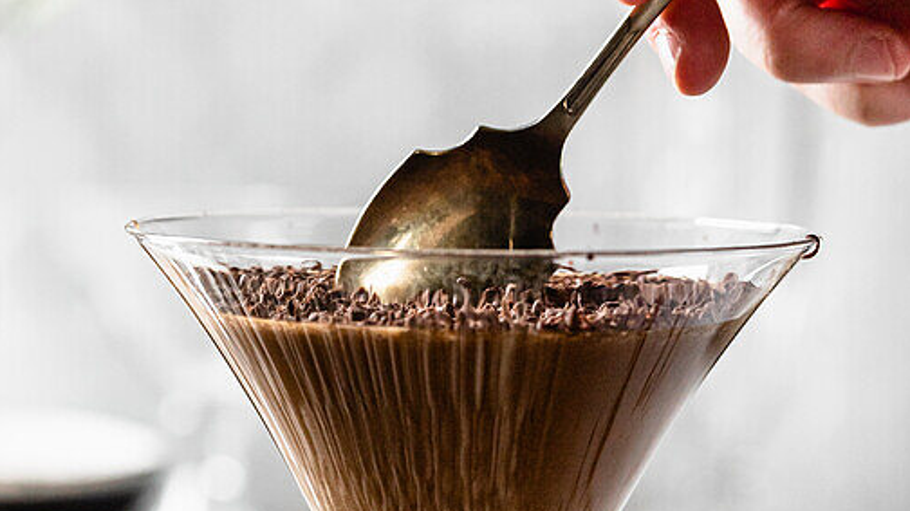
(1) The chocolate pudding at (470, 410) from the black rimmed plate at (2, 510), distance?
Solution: around 317 mm
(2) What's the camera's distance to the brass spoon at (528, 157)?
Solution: around 516 mm
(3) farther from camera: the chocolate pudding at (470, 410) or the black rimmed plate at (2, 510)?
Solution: the black rimmed plate
